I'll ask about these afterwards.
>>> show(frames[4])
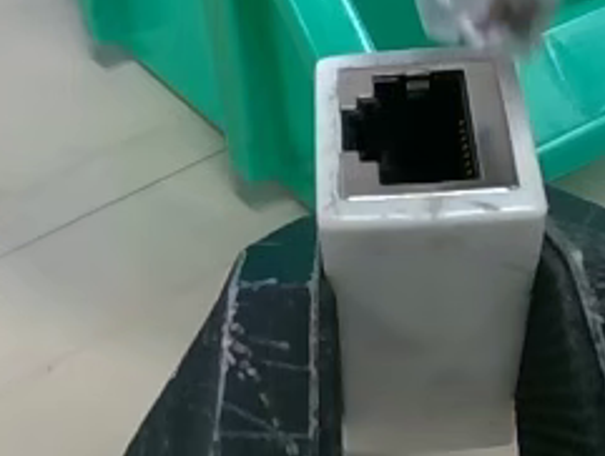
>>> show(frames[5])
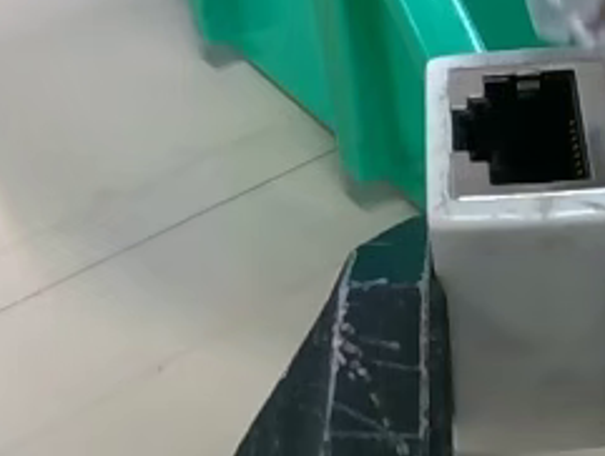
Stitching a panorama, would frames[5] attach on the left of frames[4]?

yes

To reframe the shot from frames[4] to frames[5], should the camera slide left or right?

left

